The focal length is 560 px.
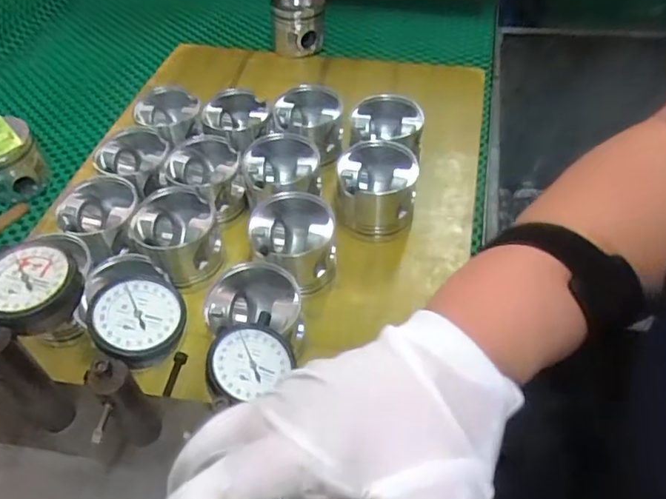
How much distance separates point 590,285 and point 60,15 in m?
1.099

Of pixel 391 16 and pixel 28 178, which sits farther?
pixel 391 16

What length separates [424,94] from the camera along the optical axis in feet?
3.353

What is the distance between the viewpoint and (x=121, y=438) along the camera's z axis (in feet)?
1.090

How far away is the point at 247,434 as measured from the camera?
0.727ft

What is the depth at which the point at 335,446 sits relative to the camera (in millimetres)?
203

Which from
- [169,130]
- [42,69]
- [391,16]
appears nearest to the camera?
[169,130]

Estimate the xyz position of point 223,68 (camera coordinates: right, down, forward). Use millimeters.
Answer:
(-204, -336, 1022)

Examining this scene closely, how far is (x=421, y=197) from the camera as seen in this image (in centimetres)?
68.4

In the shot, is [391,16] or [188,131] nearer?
[188,131]

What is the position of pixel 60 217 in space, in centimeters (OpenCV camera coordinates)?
(-30.0, -3.5, 59.4)

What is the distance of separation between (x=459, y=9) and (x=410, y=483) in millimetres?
1125

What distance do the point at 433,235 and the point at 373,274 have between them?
82 mm

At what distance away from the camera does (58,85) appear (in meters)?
0.971

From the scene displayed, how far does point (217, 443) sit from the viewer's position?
226mm

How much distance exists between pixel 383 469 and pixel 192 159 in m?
0.541

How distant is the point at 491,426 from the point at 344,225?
0.442 metres

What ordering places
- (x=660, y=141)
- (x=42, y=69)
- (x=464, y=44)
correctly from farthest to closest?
1. (x=464, y=44)
2. (x=42, y=69)
3. (x=660, y=141)

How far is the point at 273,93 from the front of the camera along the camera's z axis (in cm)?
102.7

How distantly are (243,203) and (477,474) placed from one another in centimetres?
51.2

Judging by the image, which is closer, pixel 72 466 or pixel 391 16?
pixel 72 466

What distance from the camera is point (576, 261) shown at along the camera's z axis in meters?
0.268

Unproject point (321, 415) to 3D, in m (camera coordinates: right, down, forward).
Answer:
(-0.005, 0.063, 0.210)
